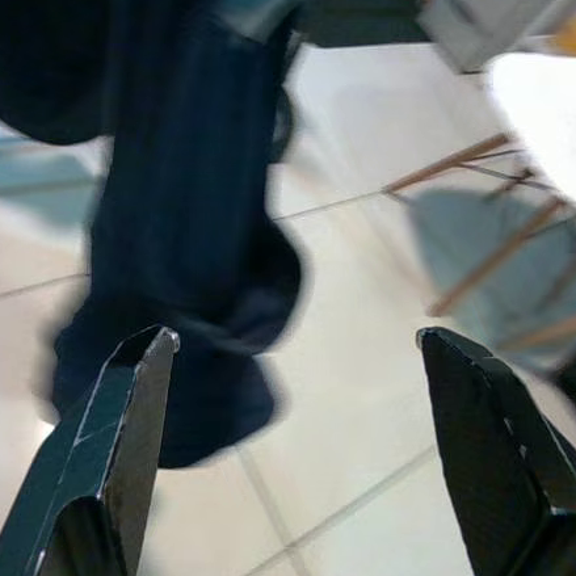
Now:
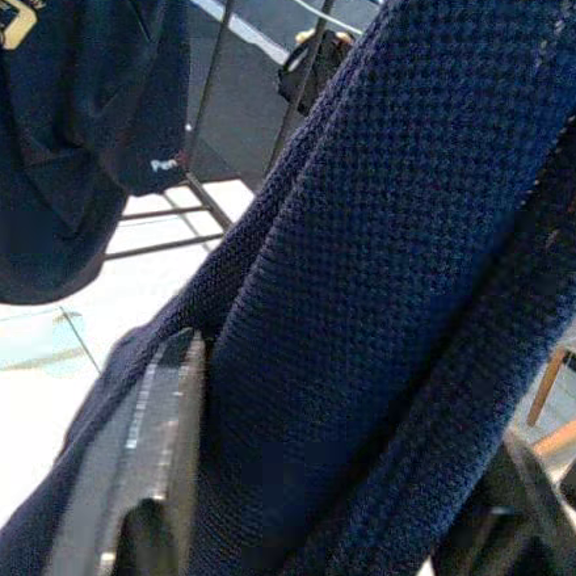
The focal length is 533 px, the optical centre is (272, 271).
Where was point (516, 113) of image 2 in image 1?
moved
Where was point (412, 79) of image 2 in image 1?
moved
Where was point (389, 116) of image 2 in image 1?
moved
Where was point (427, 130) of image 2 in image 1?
moved
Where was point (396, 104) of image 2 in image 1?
moved
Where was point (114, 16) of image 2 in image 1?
out of view
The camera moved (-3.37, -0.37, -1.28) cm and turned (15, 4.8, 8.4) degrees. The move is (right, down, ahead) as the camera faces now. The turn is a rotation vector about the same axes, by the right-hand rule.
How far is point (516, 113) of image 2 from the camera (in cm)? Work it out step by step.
In image 1: it moved, so can't triangulate
Depth ≈ 6.2 cm
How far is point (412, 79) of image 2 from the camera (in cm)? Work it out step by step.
In image 1: it moved, so can't triangulate
Depth ≈ 6.5 cm
